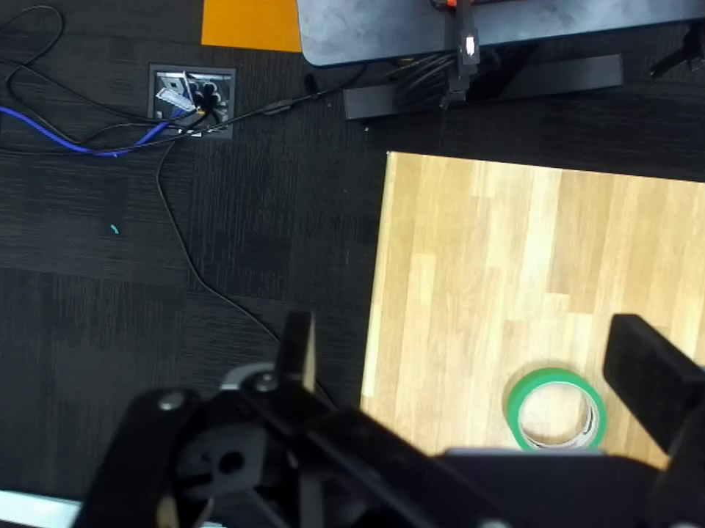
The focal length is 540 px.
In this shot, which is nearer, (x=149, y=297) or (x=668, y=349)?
(x=668, y=349)

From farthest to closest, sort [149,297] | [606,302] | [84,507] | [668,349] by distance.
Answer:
[149,297], [606,302], [668,349], [84,507]

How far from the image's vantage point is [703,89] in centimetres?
124.4

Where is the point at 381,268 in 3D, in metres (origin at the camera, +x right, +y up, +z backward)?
(0.032, -0.005, -0.601)

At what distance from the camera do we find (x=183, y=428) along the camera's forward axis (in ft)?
0.327

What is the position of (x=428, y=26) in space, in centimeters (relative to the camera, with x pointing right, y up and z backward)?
(8.0, 25.0, -56.7)

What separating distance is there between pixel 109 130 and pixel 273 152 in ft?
1.426

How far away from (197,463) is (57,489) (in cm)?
173.9

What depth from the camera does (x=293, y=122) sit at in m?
1.342

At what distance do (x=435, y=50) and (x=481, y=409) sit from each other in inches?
15.60

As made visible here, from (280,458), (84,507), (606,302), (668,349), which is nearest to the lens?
(84,507)

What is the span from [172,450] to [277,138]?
1314mm

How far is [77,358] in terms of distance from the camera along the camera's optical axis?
1.482 m

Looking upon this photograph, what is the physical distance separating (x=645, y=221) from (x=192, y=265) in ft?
3.671

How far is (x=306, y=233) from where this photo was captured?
1.368 m

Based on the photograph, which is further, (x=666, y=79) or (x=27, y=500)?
(x=27, y=500)

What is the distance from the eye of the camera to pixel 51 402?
1.505 meters

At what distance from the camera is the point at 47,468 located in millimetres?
1527

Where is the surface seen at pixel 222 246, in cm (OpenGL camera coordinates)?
(-33.6, 4.6, -139.8)

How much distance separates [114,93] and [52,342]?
0.692 metres

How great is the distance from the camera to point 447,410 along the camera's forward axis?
60.9 centimetres

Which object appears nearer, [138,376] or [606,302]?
[606,302]

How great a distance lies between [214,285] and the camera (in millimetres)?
1412
